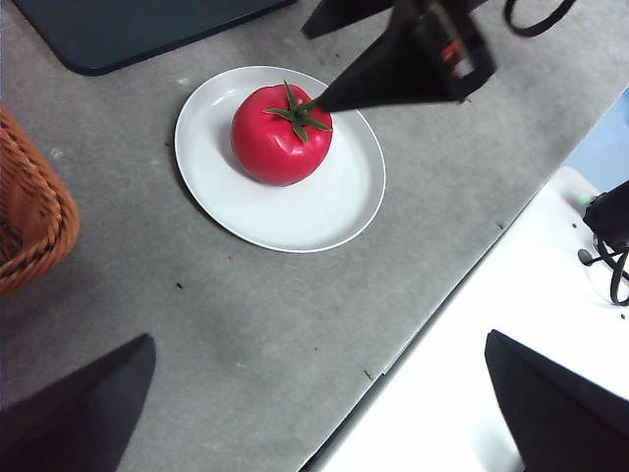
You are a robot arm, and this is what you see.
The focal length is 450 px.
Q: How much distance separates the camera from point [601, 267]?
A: 0.492 m
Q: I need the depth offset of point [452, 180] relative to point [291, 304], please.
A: 0.114 m
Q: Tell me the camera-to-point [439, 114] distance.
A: 0.501 m
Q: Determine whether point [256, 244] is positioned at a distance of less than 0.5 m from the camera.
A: yep
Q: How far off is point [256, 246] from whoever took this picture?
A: 0.362 m
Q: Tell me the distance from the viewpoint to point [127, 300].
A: 0.312 m
